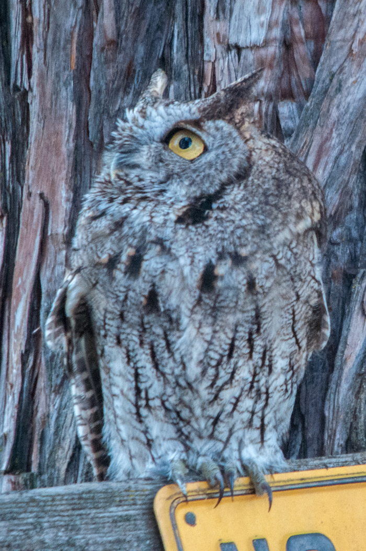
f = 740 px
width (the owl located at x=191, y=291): 11 cm
